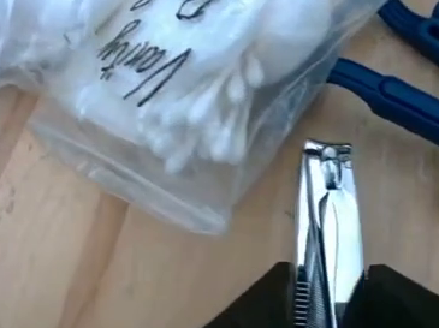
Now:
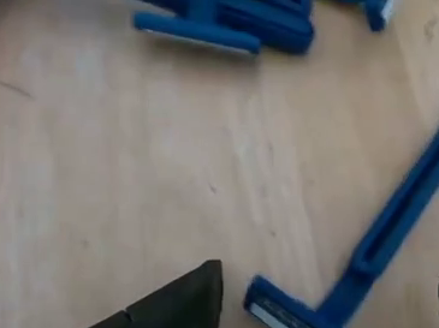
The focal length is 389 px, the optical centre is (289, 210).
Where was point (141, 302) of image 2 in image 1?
on the gripper
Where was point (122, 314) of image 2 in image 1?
on the gripper
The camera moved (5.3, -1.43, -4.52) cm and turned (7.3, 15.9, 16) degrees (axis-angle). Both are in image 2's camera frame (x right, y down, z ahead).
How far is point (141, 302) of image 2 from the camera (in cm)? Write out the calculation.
Same point in image 1: it moves with the camera, so can't triangulate
Estimated depth ≈ 7.9 cm
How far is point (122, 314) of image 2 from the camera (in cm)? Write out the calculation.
Same point in image 1: it moves with the camera, so can't triangulate
Estimated depth ≈ 7.3 cm
